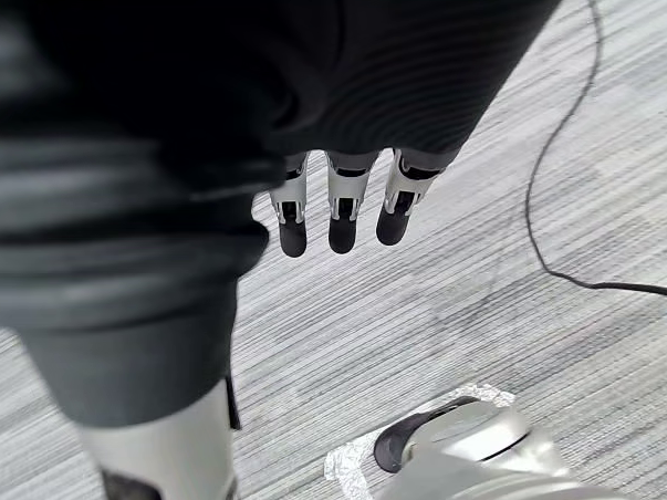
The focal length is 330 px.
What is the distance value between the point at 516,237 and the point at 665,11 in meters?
0.522

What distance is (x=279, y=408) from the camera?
21.65 inches

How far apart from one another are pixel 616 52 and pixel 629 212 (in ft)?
1.015

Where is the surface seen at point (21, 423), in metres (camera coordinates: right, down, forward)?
(-0.654, 0.363, 0.647)

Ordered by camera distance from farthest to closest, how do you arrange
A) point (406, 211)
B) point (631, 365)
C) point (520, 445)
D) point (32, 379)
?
point (32, 379) → point (631, 365) → point (520, 445) → point (406, 211)

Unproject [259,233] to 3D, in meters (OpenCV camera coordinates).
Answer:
(-0.013, -0.003, 0.058)

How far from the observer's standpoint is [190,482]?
0.060m

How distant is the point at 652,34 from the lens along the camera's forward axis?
0.615 m

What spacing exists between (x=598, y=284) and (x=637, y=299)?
0.052 metres

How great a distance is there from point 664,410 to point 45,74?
67.3 centimetres

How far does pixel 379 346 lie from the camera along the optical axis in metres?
0.549

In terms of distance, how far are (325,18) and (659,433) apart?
651 mm

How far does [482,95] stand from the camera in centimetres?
6.7

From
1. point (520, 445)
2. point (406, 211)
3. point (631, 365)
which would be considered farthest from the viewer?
point (631, 365)

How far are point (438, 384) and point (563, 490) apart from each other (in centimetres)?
33.2

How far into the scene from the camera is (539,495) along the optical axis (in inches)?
7.34

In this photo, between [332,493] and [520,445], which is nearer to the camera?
[520,445]

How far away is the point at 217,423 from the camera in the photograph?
64 millimetres

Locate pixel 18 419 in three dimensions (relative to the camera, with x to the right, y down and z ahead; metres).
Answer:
(-0.666, 0.358, 0.651)

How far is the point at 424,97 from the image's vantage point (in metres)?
0.062

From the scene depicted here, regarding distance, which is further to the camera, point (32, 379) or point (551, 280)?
point (32, 379)

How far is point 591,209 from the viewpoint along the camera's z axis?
54.8 cm

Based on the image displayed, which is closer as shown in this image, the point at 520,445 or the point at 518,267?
the point at 520,445
